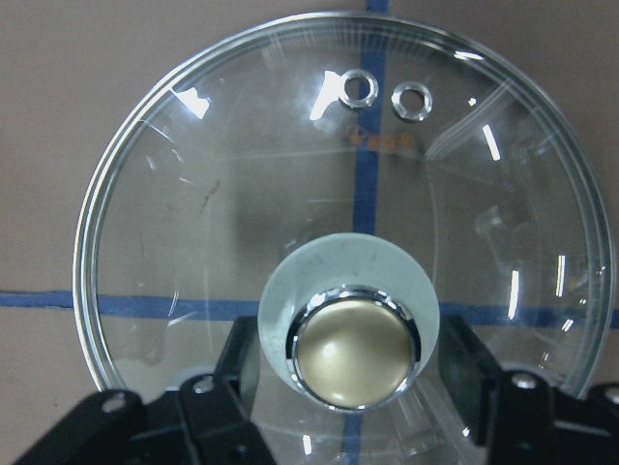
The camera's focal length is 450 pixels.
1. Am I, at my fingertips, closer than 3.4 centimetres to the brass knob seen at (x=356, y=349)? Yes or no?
Yes
